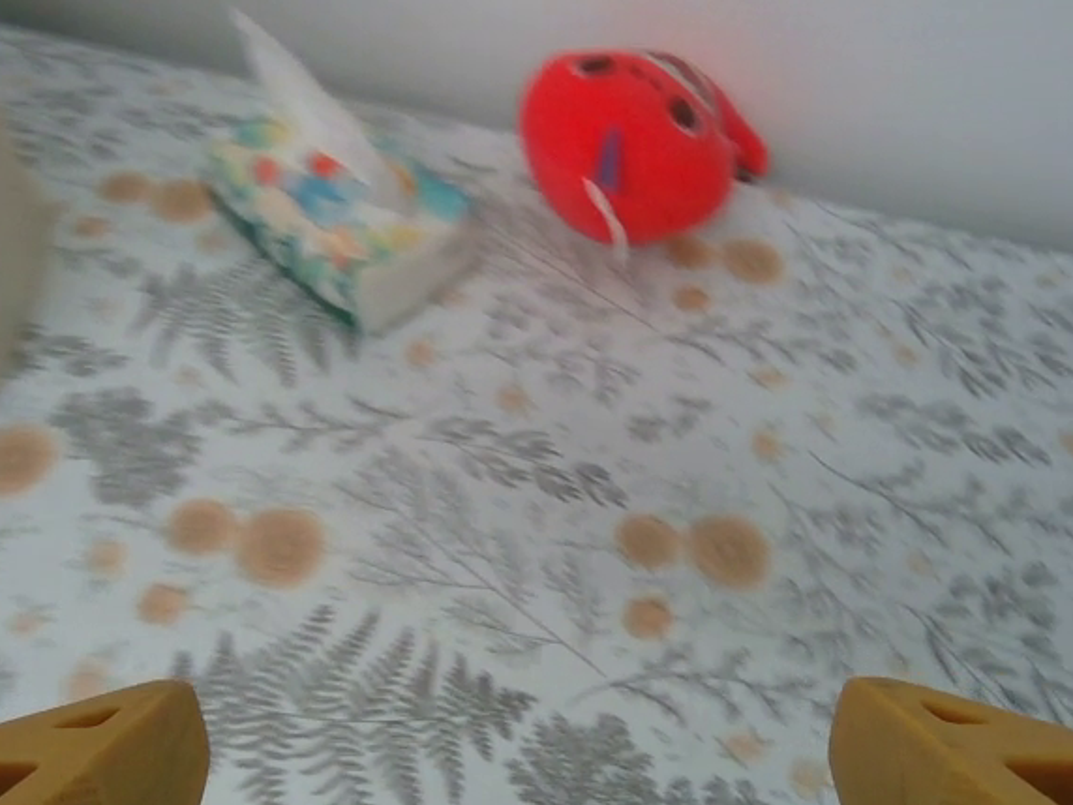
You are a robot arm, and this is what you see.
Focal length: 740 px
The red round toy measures 12.3 cm across.
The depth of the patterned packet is 38.5 cm.
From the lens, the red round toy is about 38.2 cm away.
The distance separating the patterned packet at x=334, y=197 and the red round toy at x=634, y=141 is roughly 15.9 cm.
